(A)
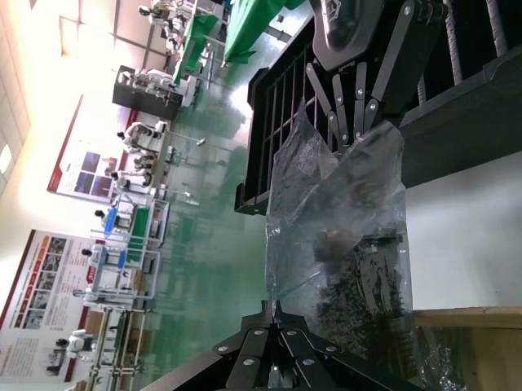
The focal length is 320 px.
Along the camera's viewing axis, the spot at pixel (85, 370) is 636 cm out.
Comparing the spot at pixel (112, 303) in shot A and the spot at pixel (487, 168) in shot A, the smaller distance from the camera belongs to the spot at pixel (487, 168) in shot A.
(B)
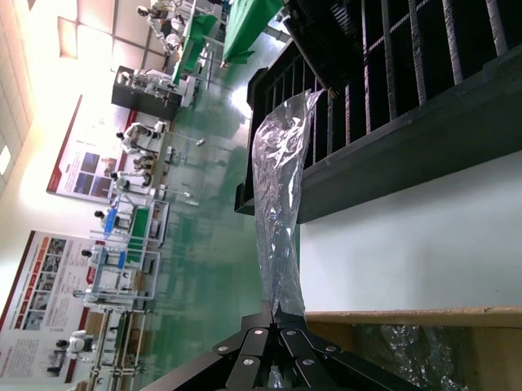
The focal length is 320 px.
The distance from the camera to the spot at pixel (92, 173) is 751 cm.
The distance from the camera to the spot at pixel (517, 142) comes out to 35 cm.
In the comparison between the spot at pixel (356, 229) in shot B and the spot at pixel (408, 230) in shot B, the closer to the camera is the spot at pixel (408, 230) in shot B.
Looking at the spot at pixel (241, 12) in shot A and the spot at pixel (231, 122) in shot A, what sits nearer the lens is the spot at pixel (241, 12) in shot A.
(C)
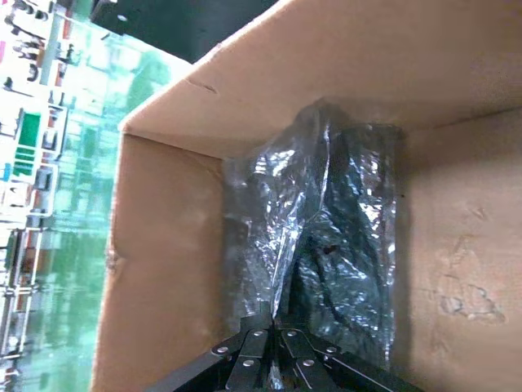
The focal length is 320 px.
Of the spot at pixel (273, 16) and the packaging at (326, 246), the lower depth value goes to the spot at pixel (273, 16).
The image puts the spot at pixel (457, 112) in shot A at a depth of 31 cm.
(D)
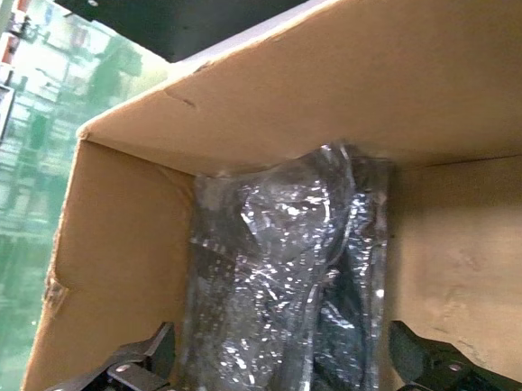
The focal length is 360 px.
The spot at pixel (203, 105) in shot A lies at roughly 608 cm from the camera.
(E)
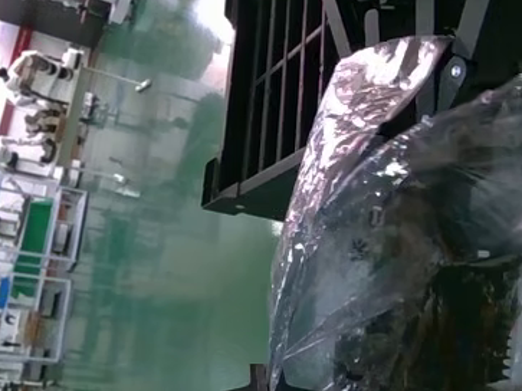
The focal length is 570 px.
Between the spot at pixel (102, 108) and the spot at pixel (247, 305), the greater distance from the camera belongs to the spot at pixel (102, 108).
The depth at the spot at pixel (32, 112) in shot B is 702 cm.
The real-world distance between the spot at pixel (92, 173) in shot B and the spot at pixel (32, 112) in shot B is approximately 181 cm.
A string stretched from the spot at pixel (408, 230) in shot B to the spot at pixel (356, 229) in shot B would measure 11 cm.
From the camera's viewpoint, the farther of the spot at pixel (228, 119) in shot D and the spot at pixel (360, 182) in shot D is the spot at pixel (360, 182) in shot D.
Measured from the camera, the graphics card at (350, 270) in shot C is 22 cm away.
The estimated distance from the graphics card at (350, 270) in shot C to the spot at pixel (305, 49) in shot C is 15 cm.
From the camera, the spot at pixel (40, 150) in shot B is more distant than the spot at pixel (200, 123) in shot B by 128 cm.
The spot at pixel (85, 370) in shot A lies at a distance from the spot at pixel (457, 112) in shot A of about 796 cm.
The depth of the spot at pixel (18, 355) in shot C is 539 cm.
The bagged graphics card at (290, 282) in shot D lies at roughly 23 cm from the camera.
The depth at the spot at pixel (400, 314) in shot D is 23 cm.
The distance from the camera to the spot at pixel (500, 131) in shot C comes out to 20 cm.
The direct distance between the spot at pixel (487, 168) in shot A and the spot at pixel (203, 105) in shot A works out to 608 cm.
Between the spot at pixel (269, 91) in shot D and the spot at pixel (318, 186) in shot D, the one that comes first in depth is the spot at pixel (269, 91) in shot D.
